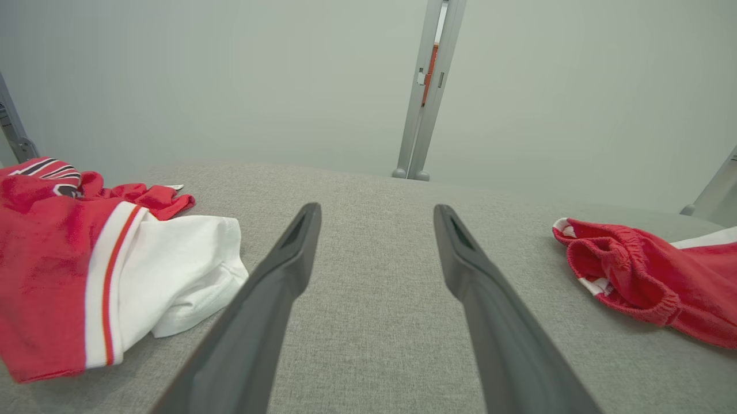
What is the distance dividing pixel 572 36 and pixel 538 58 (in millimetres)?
83

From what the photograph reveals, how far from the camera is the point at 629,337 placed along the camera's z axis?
230mm

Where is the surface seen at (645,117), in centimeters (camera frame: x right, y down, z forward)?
(74.9, -21.9, 73.0)

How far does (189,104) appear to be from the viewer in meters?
0.68

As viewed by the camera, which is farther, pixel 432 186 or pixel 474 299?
pixel 432 186

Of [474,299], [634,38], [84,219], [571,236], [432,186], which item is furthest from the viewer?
[634,38]

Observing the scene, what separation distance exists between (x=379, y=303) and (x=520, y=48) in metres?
0.69

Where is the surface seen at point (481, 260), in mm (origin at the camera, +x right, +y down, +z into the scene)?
(32, 18, 79)

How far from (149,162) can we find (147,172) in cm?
46.2

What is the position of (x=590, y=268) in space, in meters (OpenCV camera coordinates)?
(0.218, 0.070, 0.270)

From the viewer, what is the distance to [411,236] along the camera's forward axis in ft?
1.02

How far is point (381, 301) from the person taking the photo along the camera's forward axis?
0.23 m

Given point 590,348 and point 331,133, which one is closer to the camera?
point 590,348

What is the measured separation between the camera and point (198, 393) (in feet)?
0.15

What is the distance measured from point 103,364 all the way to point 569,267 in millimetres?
394

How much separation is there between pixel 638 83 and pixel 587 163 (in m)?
0.23

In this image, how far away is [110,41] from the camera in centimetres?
60.0

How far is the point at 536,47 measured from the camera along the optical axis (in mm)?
640

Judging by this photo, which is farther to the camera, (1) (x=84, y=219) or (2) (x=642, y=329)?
(2) (x=642, y=329)

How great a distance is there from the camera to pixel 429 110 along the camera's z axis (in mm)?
714

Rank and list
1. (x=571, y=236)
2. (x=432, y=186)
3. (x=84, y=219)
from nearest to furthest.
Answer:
(x=84, y=219), (x=571, y=236), (x=432, y=186)

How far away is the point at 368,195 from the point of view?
38.2 cm

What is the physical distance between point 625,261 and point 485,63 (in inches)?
22.24
